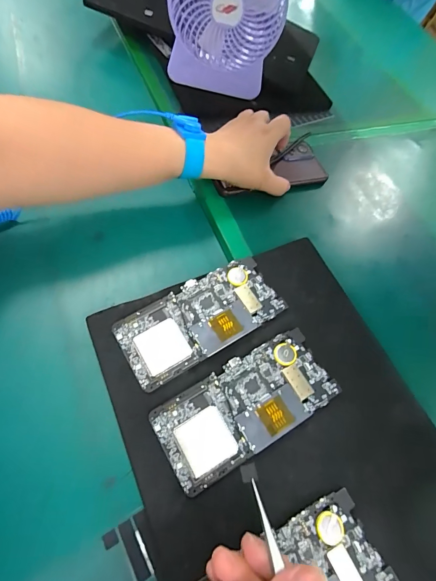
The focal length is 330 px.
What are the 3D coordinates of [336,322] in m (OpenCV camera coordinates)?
(0.118, 0.031, 0.326)

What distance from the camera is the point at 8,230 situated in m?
0.350

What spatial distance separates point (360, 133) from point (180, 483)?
525mm

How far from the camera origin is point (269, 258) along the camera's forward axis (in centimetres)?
35.2

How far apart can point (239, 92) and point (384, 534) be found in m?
0.530

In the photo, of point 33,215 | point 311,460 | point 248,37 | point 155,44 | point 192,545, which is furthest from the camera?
point 155,44

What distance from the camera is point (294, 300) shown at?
1.112ft

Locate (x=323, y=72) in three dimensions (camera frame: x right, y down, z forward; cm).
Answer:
(24.3, -50.5, 76.0)

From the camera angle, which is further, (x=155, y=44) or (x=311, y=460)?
(x=155, y=44)

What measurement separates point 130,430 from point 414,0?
1.138 meters

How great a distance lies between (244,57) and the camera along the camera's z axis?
44.0cm

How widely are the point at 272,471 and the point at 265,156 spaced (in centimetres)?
31.4

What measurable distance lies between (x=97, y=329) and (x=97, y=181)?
0.453 feet

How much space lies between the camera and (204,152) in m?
0.338

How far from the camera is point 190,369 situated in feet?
0.970

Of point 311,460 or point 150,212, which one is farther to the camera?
point 150,212

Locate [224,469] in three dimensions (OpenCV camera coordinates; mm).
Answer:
(5, 144, 264)

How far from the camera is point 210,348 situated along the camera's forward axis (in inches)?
11.89

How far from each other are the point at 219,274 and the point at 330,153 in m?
0.301

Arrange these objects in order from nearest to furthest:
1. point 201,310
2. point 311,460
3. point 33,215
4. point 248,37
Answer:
1. point 311,460
2. point 201,310
3. point 33,215
4. point 248,37

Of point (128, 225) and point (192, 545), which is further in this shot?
point (128, 225)

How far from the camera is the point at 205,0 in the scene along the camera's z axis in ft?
1.288

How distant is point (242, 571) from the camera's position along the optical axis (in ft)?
0.618
